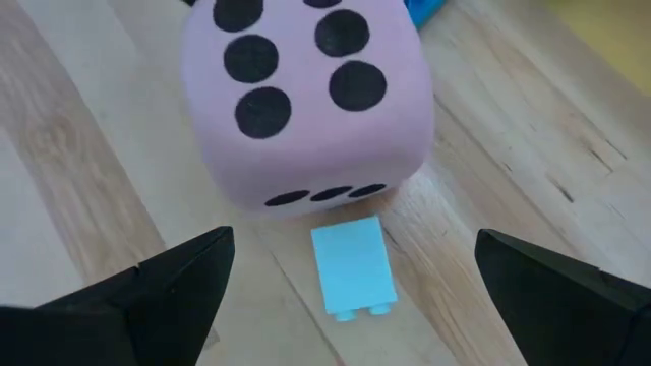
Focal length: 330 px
Could you estimate the x, y, z coordinates of the pink die relative to the camera? I'd like them in inches, and the axes are x right, y down, z forward. (-0.3, -1.4, 4.0)
